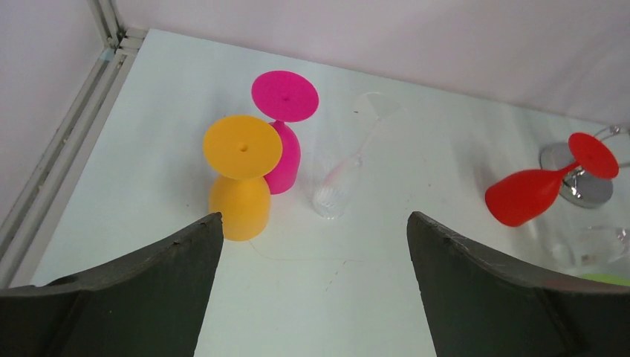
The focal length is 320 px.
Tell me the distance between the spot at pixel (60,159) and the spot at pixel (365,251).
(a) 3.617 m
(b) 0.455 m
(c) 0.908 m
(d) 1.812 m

b

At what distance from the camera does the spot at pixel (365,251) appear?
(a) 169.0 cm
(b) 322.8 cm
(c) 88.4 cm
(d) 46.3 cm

d

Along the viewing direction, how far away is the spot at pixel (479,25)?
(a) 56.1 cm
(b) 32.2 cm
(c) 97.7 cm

a

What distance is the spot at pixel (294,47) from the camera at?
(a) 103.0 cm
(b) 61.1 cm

b

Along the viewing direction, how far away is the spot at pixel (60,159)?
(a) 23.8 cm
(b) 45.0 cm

b

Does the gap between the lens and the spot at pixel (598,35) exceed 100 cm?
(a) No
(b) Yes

a

